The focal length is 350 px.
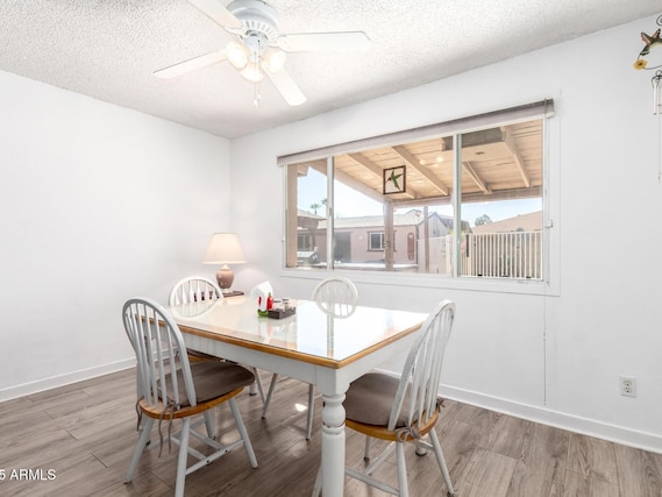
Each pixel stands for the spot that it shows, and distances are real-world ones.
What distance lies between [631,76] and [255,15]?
6.89 ft

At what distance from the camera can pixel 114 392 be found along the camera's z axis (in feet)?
9.21

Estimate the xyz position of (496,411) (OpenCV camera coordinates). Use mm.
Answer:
(1138, 1118, 2365)

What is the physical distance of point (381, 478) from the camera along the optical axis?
1706 mm

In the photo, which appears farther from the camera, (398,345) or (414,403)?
(398,345)

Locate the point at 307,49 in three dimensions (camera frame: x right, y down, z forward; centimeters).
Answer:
(-11, -98, 173)

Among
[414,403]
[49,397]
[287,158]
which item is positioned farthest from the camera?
[287,158]

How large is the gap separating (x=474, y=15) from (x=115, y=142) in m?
3.11

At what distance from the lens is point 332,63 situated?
2.48 meters

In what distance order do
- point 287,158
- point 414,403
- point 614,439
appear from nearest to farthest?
1. point 414,403
2. point 614,439
3. point 287,158

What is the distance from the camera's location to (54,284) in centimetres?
295

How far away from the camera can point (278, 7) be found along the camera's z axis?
74.9 inches

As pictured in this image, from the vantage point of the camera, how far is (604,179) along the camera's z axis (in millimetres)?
2015

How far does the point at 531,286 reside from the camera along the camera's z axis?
2271 millimetres

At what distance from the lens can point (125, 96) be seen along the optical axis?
3.10 metres

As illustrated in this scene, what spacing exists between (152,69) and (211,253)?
1.72m

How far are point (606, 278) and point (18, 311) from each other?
4.10 metres

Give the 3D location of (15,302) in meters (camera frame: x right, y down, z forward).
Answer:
(-2.39, 0.41, 2.78)

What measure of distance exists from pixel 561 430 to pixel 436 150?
2094mm

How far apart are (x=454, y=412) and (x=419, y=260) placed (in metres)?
1.15

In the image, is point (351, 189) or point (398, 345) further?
point (351, 189)

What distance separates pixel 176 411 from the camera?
1545 millimetres

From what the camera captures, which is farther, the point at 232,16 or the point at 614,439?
the point at 614,439
